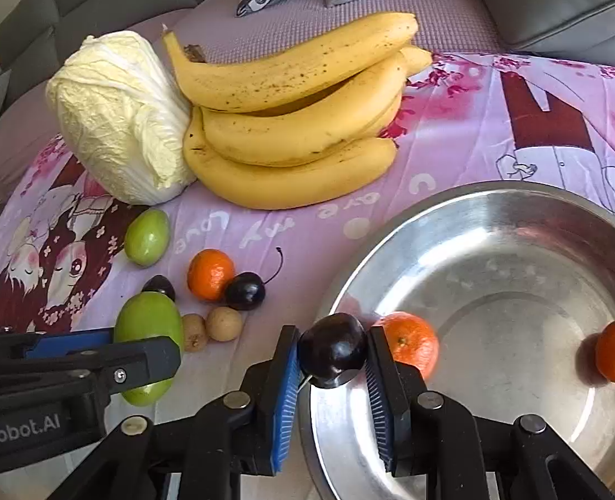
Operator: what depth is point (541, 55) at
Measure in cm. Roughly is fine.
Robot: ~27 cm.
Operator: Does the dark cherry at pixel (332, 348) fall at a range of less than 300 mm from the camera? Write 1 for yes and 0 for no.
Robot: 1
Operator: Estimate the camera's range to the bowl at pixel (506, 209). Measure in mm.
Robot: ~180 mm.
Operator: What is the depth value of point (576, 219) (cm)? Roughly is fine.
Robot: ~16 cm.
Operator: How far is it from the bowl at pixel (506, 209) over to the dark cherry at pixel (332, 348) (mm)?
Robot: ~147 mm.
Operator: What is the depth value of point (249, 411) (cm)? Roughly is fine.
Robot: ~8 cm.
